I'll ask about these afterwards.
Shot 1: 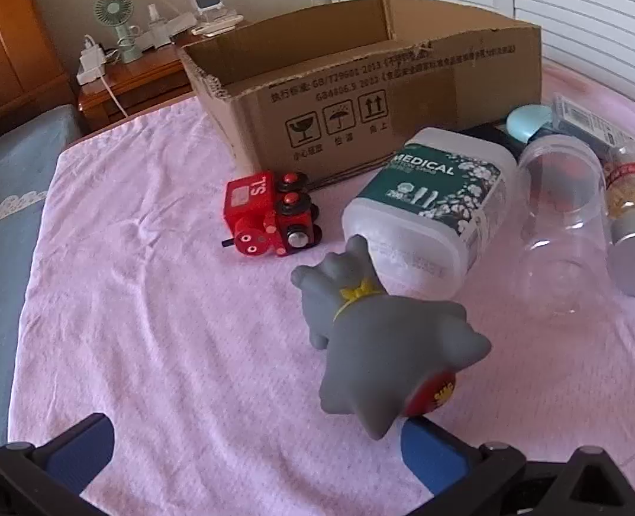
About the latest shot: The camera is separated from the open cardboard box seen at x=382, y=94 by 26 centimeters.
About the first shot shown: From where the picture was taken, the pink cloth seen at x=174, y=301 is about 23 centimeters away.
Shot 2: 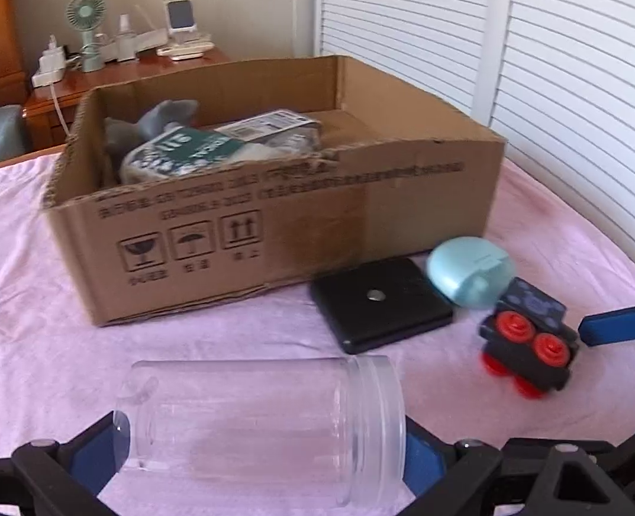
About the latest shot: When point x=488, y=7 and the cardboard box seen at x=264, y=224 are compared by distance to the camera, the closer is the cardboard box seen at x=264, y=224.
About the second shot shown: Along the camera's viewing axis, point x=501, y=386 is 20 centimeters out.
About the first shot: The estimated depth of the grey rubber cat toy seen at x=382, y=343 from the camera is 13 centimeters.
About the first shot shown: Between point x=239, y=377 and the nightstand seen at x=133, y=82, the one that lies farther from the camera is the nightstand seen at x=133, y=82.
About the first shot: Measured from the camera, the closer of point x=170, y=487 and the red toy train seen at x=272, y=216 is point x=170, y=487.
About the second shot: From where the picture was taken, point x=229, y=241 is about 21 centimeters away.
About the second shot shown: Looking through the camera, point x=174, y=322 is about 22 centimeters away.
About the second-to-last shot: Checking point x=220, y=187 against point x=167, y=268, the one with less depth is point x=167, y=268.
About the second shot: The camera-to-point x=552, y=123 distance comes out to 55 centimeters.
